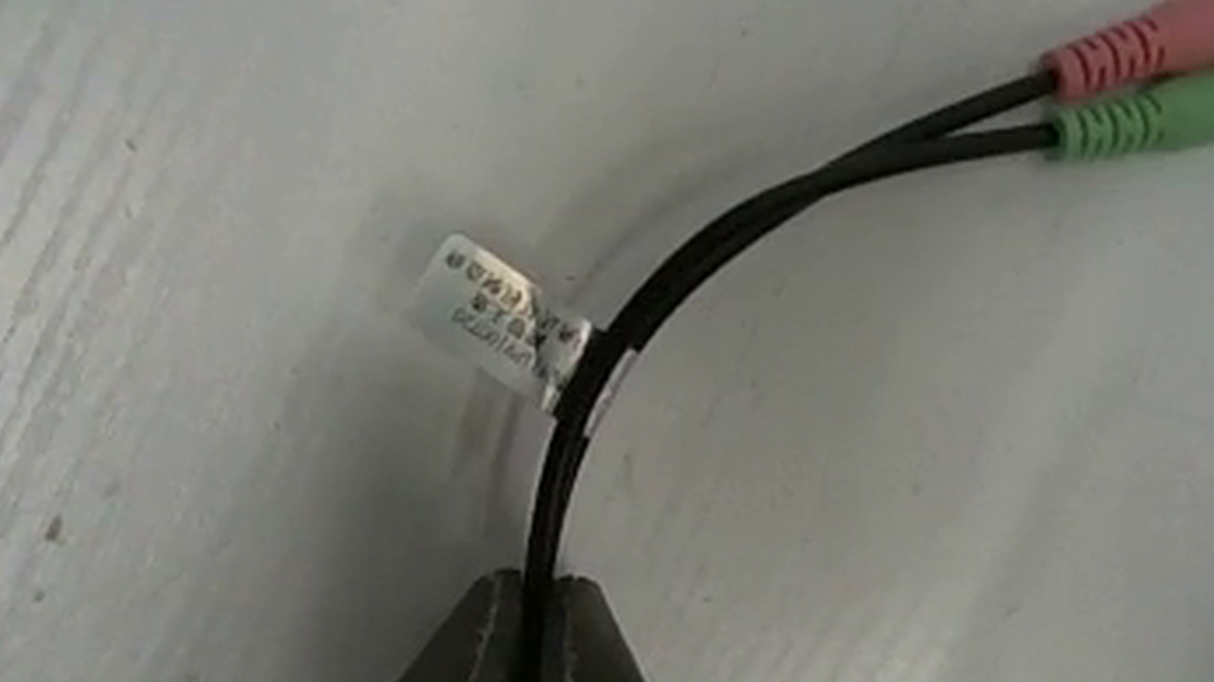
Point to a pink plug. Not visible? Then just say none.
(1187, 29)
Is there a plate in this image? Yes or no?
no
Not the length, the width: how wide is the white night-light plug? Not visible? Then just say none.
none
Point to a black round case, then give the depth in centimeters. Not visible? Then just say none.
none
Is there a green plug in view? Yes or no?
yes
